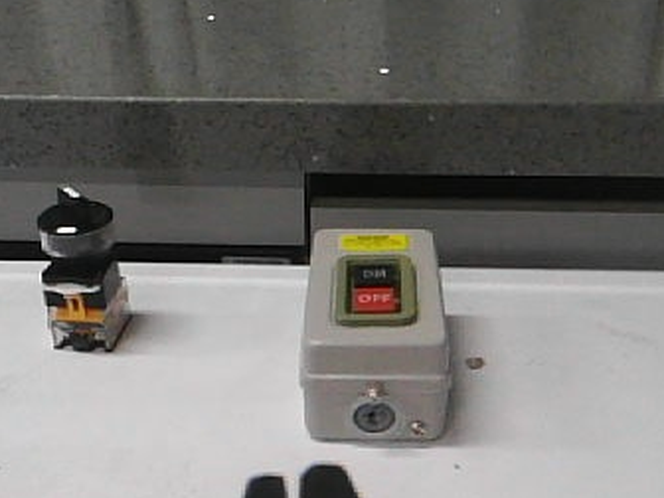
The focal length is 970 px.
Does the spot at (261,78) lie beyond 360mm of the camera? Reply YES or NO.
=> YES
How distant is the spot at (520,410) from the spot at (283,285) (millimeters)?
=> 152mm
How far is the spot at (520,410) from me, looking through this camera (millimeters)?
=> 416mm
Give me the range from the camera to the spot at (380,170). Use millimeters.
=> 494mm
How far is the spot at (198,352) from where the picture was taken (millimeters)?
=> 456mm
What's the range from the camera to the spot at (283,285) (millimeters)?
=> 513mm
